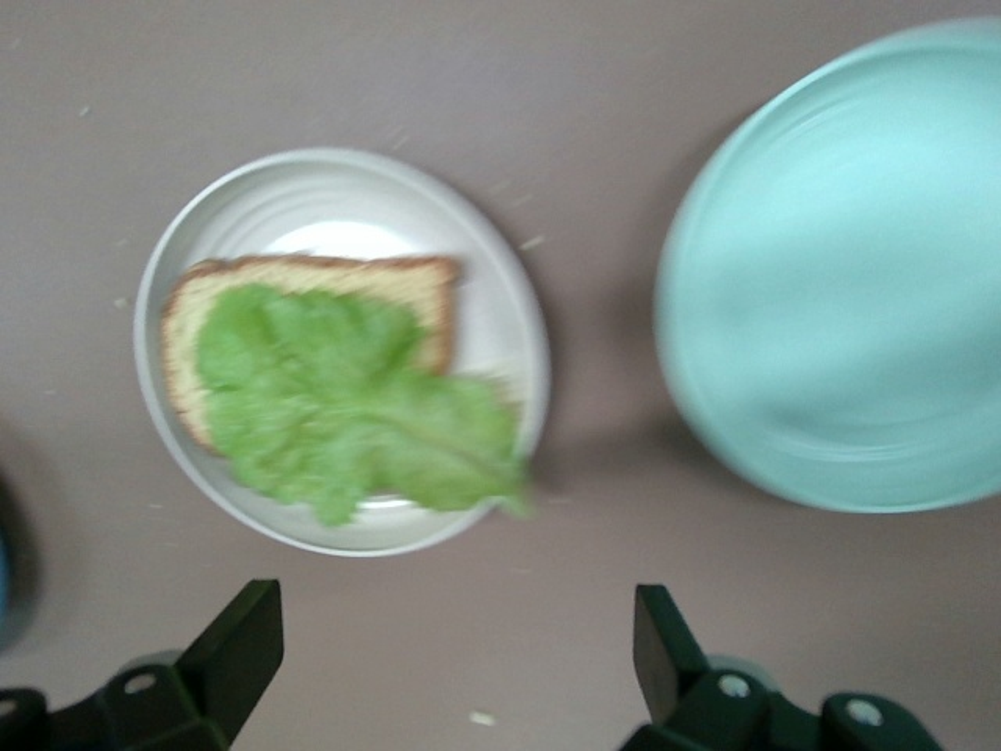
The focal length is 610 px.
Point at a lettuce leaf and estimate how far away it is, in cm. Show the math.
Position in the image: (329, 418)
Edges: (208, 404), (505, 404)
Size in the image = 505 - 208 = 297 px
True size ~ 15.1 cm
Distance = focal length * true size / size in the image = 610 * 15.1 / 297 = 31.0 cm
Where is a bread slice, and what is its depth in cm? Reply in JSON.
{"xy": [418, 282], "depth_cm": 28.1}
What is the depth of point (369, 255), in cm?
29.3
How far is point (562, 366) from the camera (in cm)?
30.3
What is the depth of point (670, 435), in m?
0.305
